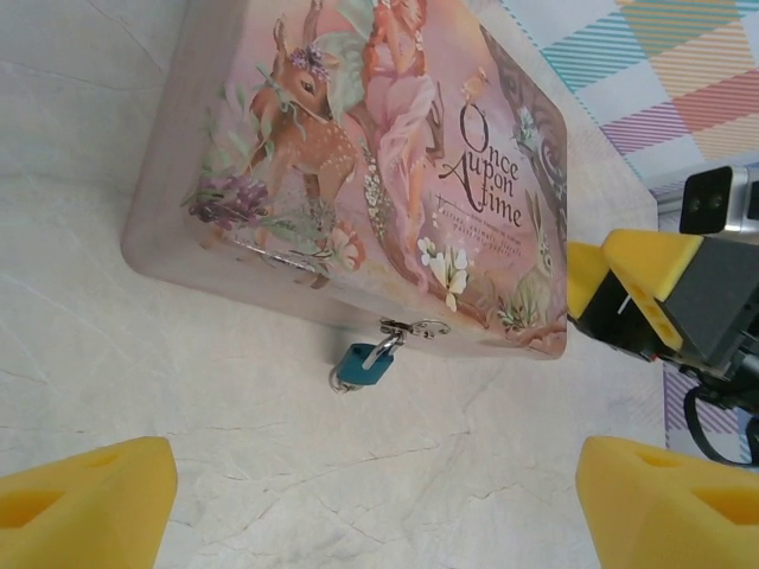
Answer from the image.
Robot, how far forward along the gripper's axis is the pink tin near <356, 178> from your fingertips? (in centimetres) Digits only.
11.4

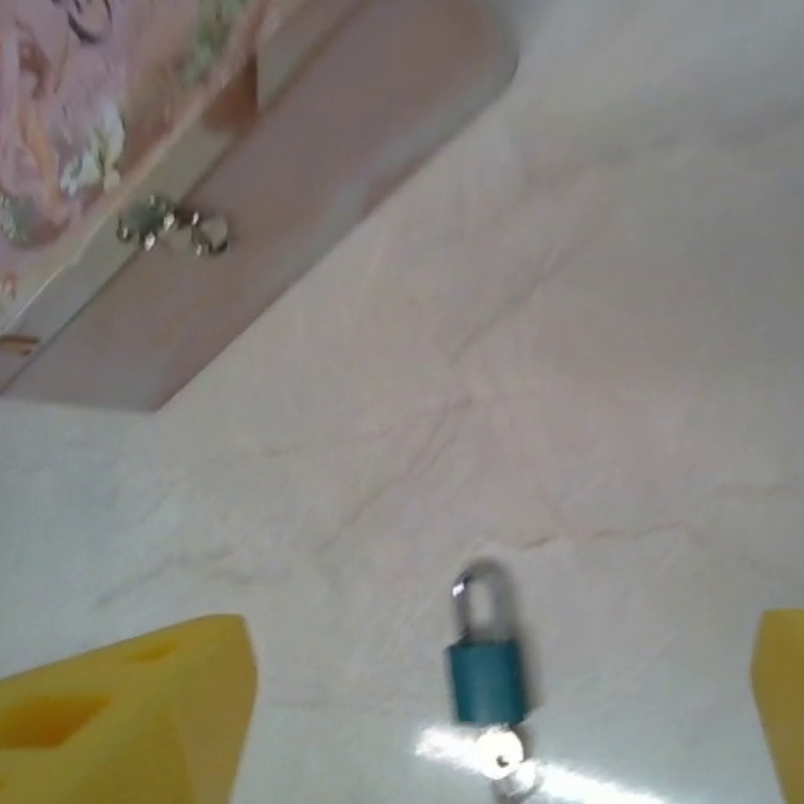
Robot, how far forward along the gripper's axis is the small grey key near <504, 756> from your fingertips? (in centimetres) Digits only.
7.4

